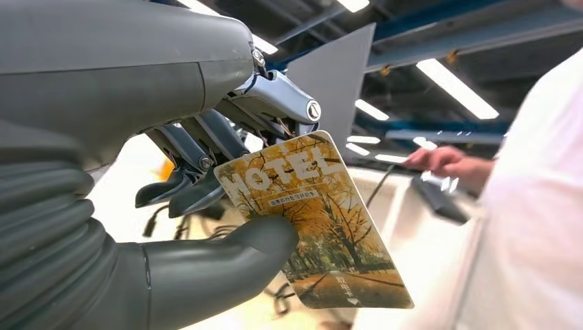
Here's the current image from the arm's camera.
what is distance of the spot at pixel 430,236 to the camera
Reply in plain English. The distance from the camera to the spot at pixel 430,236 is 41.4cm.
